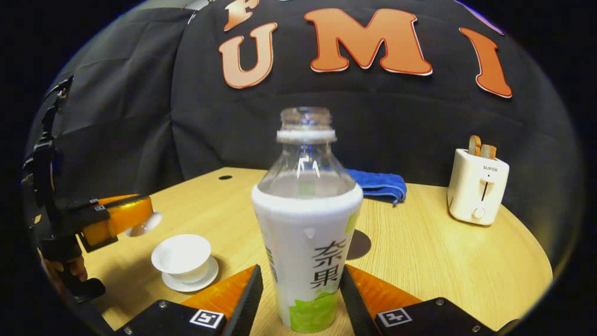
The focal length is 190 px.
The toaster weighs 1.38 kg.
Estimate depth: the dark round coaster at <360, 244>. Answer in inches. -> 10.2
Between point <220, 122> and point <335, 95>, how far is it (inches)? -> 18.5
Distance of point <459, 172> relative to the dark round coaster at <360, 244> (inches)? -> 11.0
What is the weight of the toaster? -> 1.38 kg
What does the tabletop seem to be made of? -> It seems to be made of light-coloured wood or a wood-look laminate.
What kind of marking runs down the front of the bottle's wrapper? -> Dark East Asian characters run down the front of the wrapper.
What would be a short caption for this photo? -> Robot gripper facing a bottle on a table
